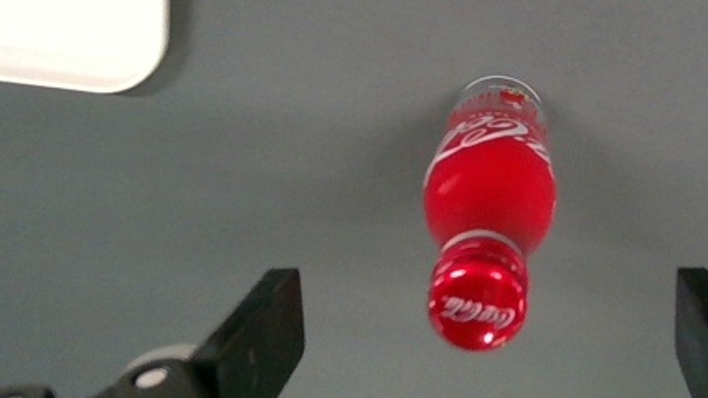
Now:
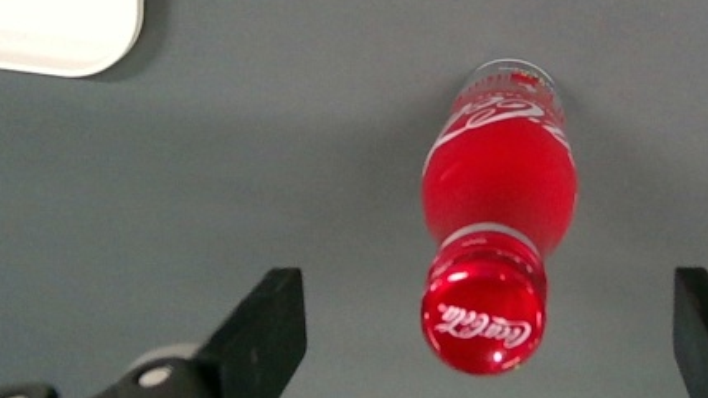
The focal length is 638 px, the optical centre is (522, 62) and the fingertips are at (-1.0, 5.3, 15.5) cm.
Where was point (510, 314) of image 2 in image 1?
[499, 303]
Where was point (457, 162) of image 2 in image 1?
[454, 177]
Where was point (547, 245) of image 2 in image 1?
[529, 246]
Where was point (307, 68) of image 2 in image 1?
[315, 83]
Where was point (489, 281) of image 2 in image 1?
[482, 277]
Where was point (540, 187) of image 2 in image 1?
[524, 198]
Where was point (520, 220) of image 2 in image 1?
[507, 227]
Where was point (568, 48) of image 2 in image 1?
[551, 65]
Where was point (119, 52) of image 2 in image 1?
[144, 73]
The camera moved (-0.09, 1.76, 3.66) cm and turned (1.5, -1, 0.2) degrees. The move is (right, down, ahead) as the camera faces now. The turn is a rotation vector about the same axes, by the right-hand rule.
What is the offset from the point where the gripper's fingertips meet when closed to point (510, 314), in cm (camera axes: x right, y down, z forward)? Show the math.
Same point in image 1: (499, 303)
Lens distortion: small
With the camera's turn undone = (499, 303) rotated by (-1.5, 1, -0.2) degrees = (511, 322)
Parallax in y = 322 - 314 = 8 px, too small to triangulate
Depth ≈ 14.1 cm
Right of the camera = (x - centre x) * depth / focal length = (510 - 522) * 14.1 / 638 = -0.3 cm
Down from the camera = (y - centre y) * depth / focal length = (314 - 62) * 14.1 / 638 = 5.6 cm
Offset = (right, down, depth) - fingertips = (-0.3, 5.6, 14.1) - (-1.0, 5.3, 15.5) = (0.7, 0.3, -1.4) cm
Between the fingers? yes
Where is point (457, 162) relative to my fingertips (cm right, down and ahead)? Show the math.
Same point in image 1: (454, 177)
Lens distortion: small
With the camera's turn undone = (454, 177) rotated by (-1.5, 1, -0.2) degrees = (465, 194)
Parallax in y = 194 - 162 = 32 px
Pixels from centre = 194 - 62 = 132 px
Depth = (focal length * move down - pixels from centre * move ahead) / parallax = (638 * 1.76 - 132 * 3.66) / 32 = (1122.88 - 483.12) / 32 = 639.76 / 32 = 20.0 cm
Right of the camera = (x - centre x) * depth / focal length = (457 - 522) * 20.0 / 638 = -2.0 cm
Down from the camera = (y - centre y) * depth / focal length = (162 - 62) * 20.0 / 638 = 3.1 cm
Offset = (right, down, depth) - fingertips = (-2.0, 3.1, 20.0) - (-1.0, 5.3, 15.5) = (-1.0, -2.2, 4.5) cm
Between the fingers? no
